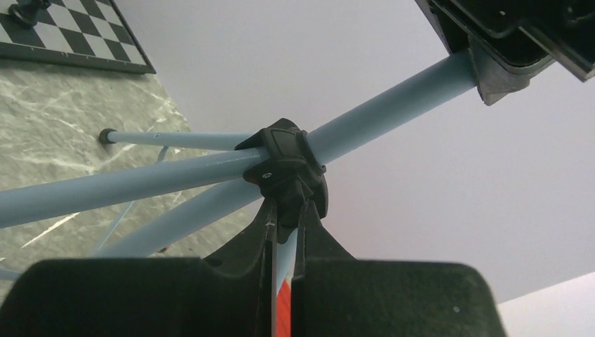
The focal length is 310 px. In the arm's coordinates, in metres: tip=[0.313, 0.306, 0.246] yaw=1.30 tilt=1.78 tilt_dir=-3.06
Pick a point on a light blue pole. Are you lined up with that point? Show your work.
Light blue pole: at (48, 200)
Where the gripper would land if lowered vertically: (291, 205)
Offset right in the picture ≈ -0.065 m
Offset up in the picture ≈ -0.036 m
Picture right, in the arm's axes = (cos(yaw), sin(yaw)) = (cos(1.30), sin(1.30)) = (0.267, 0.964)
Picture up, in the arm's axes = (-sin(yaw), cos(yaw)) = (-0.964, 0.267)
Move = offset right × picture right + offset up × picture up = -0.065 × (0.267, 0.964) + (-0.036) × (-0.964, 0.267) = (0.017, -0.072) m
New position = tip + move = (0.313, 0.306) + (0.017, -0.072) = (0.330, 0.234) m
Length of the move = √(0.017² + (-0.072)²) = 0.074 m
Lined up (within 0.02 m)? 0.074 ≥ 0.02, so no
